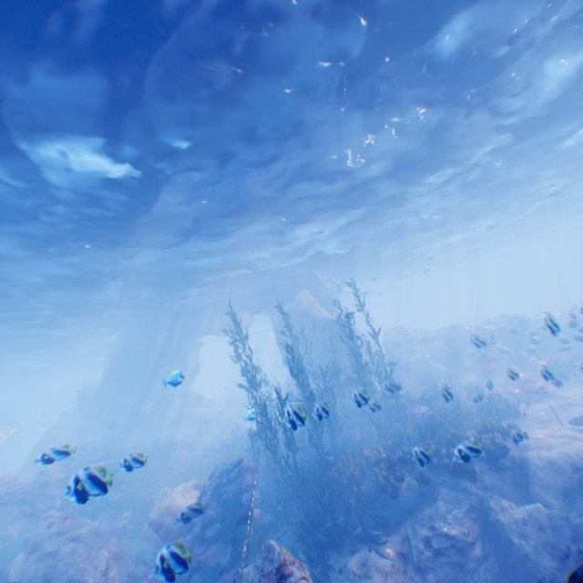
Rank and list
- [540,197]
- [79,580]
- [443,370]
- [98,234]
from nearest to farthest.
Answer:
1. [79,580]
2. [98,234]
3. [443,370]
4. [540,197]

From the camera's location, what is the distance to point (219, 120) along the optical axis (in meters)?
8.97

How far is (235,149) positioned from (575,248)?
99.4 m

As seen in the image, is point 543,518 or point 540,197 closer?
point 543,518

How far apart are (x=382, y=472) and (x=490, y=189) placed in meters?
20.2

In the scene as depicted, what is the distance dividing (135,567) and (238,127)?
1391cm

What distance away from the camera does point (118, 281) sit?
1867cm

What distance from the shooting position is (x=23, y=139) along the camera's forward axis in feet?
25.9

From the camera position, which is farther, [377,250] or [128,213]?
[377,250]

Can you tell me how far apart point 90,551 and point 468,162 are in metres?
22.3

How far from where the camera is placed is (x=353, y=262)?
1172 inches

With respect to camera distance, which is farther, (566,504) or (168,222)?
(168,222)

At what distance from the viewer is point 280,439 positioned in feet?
56.0

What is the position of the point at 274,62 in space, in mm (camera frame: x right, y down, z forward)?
(-444, -6042, 7688)

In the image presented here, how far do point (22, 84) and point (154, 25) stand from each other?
335 cm

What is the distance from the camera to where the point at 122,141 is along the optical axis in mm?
8773

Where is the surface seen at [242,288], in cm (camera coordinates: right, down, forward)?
(-455, -30, 2722)

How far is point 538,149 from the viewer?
16562mm

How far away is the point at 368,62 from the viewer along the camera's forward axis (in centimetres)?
841

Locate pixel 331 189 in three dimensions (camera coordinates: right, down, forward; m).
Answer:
(1.99, -5.14, 14.63)

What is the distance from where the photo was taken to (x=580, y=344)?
20453 mm

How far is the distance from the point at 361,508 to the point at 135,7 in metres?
13.7

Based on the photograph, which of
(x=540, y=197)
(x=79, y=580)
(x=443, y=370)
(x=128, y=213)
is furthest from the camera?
(x=540, y=197)
